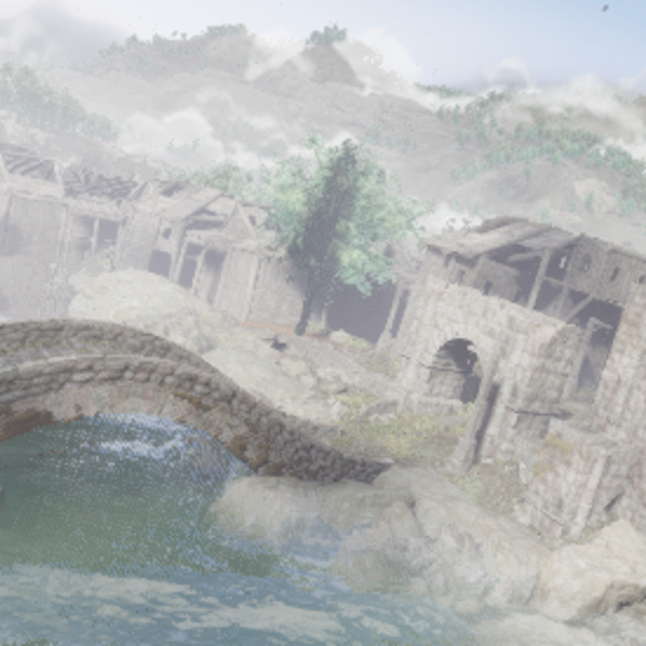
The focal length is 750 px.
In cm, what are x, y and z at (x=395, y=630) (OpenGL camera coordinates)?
(196, -824, -1932)

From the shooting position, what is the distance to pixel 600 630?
64.0 ft

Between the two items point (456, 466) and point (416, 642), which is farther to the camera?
point (456, 466)

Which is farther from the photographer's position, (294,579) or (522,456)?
(522,456)

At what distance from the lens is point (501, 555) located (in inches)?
901

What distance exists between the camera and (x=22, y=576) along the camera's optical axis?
19.3m

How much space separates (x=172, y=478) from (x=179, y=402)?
5.02 metres

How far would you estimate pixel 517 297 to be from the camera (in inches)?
1803

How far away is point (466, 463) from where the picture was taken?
28.8 m

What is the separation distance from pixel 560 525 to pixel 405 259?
42.6 metres

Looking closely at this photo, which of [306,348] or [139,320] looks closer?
[139,320]

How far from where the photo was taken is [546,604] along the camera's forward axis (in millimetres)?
20149

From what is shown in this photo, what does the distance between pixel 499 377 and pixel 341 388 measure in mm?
9219

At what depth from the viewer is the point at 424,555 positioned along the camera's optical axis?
74.9 ft

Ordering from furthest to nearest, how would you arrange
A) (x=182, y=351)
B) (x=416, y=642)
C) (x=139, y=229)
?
(x=139, y=229) → (x=182, y=351) → (x=416, y=642)

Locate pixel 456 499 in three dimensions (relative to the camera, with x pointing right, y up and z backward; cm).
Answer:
(488, -642, -2629)

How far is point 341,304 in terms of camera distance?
57971 millimetres

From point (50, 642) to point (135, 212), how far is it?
5558 cm

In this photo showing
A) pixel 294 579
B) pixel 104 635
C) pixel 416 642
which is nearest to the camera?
pixel 104 635

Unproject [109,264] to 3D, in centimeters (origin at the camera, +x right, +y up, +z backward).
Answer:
(-1829, 476, -7245)

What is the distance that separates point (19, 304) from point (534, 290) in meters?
36.0

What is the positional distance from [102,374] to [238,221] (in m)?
39.7

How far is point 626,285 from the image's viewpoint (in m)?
41.5
